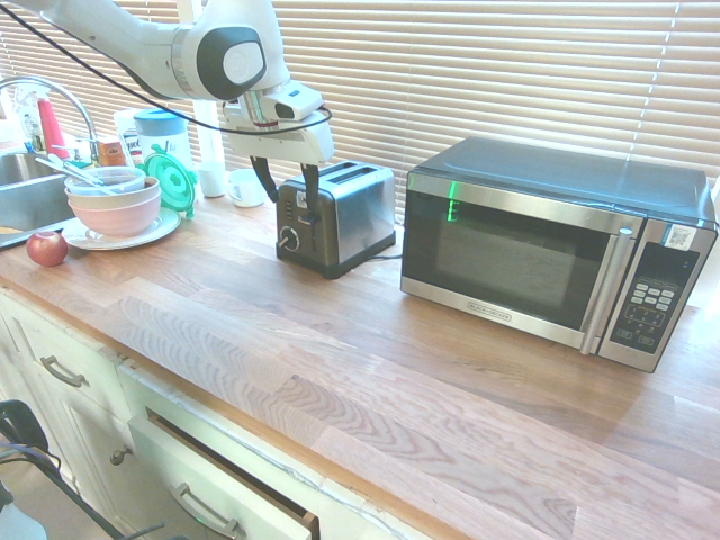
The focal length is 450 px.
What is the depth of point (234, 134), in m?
0.757
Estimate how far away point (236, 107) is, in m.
0.734
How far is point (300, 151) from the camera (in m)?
0.706
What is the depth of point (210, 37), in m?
0.535
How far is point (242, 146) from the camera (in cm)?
76.7
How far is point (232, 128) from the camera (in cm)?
75.1
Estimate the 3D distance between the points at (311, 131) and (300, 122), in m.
0.019
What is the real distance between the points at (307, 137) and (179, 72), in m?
0.196
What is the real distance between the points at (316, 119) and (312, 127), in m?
0.017
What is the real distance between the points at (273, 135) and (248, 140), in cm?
6.2
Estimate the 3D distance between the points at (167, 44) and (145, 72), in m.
0.056
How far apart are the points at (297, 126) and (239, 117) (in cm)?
12.1
